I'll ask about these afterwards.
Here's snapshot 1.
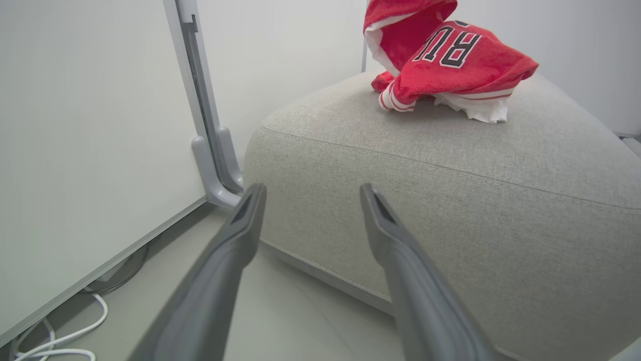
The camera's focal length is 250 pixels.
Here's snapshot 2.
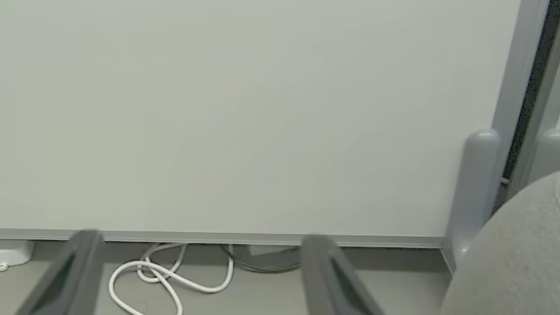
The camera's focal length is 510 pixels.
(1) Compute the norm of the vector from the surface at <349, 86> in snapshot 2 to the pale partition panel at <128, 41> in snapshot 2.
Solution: Approximately 26.5 centimetres.
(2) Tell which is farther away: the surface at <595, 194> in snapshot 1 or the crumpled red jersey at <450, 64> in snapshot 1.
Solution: The crumpled red jersey at <450, 64> in snapshot 1.
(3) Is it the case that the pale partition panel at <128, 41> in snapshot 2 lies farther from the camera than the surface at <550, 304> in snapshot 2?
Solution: Yes.
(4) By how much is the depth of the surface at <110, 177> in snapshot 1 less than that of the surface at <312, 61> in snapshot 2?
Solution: 15.9 centimetres.
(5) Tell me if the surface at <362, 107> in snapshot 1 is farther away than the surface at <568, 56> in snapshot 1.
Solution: No.
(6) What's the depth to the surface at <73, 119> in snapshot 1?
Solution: Approximately 37.8 centimetres.
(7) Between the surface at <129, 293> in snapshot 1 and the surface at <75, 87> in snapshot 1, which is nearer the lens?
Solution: The surface at <75, 87> in snapshot 1.
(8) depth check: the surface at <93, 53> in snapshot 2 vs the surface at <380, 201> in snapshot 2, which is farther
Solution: The surface at <380, 201> in snapshot 2.
